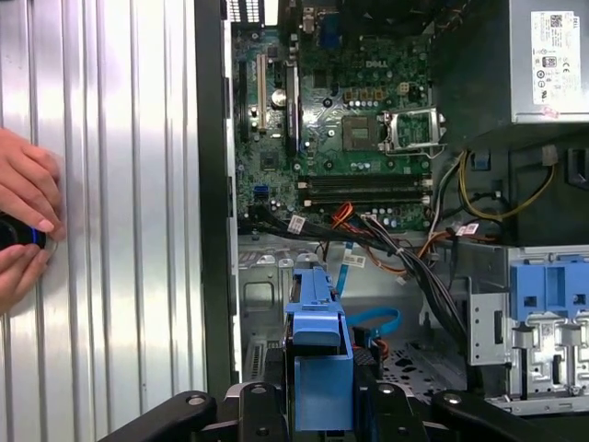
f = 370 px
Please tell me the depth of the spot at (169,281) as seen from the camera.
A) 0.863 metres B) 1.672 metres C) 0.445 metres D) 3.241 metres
C
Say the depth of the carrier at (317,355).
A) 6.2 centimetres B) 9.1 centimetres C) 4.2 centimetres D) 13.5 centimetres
D
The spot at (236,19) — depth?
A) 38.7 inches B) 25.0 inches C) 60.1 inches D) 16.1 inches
D
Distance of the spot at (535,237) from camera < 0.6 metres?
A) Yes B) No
A
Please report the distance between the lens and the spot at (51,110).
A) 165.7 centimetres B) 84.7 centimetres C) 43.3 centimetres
C
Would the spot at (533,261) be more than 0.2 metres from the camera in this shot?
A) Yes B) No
A
